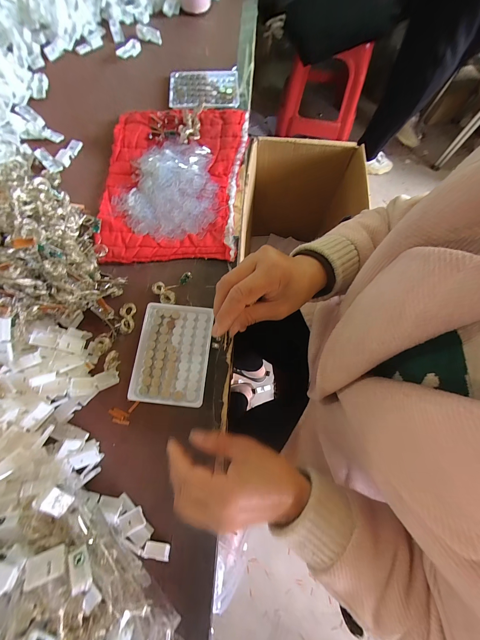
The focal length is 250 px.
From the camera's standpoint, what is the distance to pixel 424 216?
0.699ft

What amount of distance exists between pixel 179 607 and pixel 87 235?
48.2 cm

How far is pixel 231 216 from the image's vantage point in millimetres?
404

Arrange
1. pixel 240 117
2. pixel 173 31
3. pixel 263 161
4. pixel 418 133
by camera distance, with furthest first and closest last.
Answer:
pixel 418 133
pixel 263 161
pixel 173 31
pixel 240 117

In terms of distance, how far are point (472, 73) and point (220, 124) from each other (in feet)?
5.686

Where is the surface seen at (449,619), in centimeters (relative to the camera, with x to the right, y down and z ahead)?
(16.3, 23.3, 19.6)

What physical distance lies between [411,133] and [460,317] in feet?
5.617

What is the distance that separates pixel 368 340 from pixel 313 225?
970mm

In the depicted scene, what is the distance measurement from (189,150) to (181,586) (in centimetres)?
60.2

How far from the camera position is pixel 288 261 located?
24.4 cm

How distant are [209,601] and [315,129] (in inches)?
63.59

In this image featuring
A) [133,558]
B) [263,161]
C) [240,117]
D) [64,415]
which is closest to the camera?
[133,558]

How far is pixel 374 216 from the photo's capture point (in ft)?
1.123

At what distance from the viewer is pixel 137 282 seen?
37.4 cm

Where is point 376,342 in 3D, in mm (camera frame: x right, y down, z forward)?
(118, 20, 218)

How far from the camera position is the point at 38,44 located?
50.8 cm

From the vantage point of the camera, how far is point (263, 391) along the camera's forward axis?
1.017 m

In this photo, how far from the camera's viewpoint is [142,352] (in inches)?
13.31

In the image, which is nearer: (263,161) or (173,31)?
(173,31)

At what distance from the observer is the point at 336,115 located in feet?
5.178

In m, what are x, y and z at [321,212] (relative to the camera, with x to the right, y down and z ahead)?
(0.328, -0.431, 1.013)

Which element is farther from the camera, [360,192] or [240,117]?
[360,192]

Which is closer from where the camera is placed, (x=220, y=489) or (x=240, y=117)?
(x=220, y=489)
